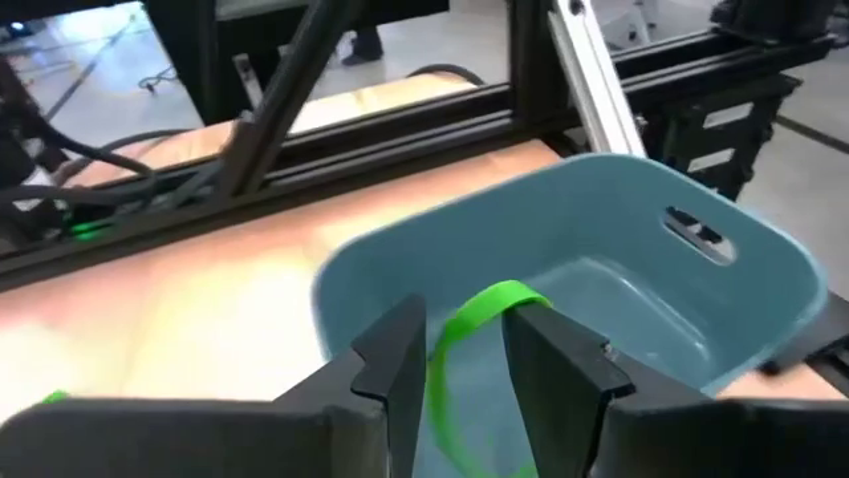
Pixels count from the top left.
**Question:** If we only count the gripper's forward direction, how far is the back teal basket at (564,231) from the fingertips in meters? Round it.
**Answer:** 0.10

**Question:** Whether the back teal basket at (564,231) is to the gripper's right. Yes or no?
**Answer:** yes

